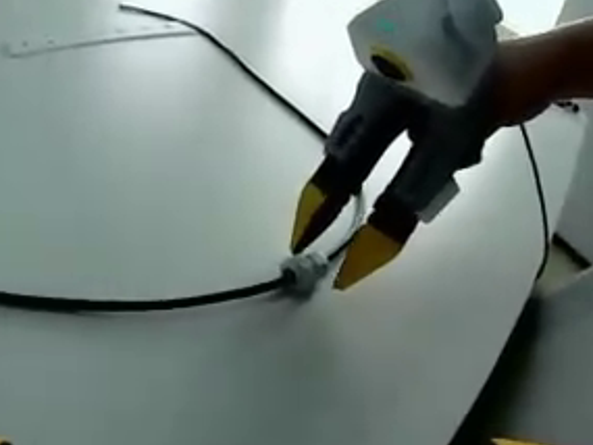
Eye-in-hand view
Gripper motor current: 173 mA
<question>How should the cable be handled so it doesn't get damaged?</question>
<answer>Gently, without sharp bends or kinks.</answer>
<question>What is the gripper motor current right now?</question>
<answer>173 mA</answer>
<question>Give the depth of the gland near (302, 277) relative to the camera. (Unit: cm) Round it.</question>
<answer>27</answer>
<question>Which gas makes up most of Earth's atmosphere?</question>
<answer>Nitrogen.</answer>
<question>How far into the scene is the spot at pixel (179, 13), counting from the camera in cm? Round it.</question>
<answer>71</answer>
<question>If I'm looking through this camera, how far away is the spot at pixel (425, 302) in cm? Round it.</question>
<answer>31</answer>
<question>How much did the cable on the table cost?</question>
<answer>Can't tell from the photo.</answer>
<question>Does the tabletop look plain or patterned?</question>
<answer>Plain, with a slight sheen.</answer>
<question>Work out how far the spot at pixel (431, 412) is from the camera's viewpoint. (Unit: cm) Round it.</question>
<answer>24</answer>
